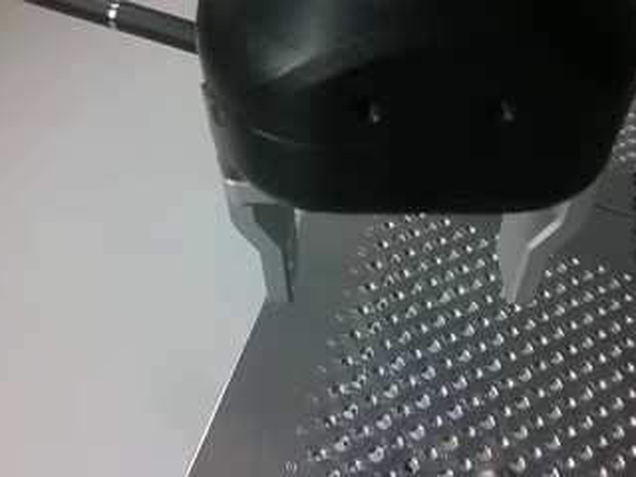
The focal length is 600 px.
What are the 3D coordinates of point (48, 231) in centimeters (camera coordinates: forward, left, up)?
(40.9, 17.5, 0.4)

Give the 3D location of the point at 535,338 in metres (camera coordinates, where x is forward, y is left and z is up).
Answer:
(0.397, -0.147, -0.068)

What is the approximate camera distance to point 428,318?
1.294 feet

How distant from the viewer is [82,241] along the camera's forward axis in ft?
1.339

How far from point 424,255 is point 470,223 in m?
0.053

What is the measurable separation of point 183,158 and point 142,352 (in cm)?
17.1

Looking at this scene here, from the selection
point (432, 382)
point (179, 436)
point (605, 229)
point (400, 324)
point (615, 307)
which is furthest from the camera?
point (605, 229)

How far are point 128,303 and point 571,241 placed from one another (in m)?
0.323

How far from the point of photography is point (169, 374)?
351 millimetres

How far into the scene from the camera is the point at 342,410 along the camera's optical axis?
34.7 centimetres

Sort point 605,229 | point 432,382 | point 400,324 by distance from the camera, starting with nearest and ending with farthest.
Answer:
point 432,382, point 400,324, point 605,229

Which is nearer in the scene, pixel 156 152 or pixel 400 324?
pixel 400 324

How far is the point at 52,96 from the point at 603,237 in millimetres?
445

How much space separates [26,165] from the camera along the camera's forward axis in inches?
17.44

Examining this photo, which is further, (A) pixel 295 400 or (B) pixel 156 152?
(B) pixel 156 152

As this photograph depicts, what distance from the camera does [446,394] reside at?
1.192ft

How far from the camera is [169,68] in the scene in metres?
0.535

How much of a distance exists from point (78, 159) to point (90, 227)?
0.066 meters

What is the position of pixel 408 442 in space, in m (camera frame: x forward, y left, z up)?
(0.339, -0.051, -0.116)

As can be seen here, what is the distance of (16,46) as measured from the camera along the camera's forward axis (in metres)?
0.521

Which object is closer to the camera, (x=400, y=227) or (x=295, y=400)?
(x=295, y=400)

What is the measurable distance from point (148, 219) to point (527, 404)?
28.0cm

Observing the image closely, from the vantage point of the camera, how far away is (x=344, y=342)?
376mm
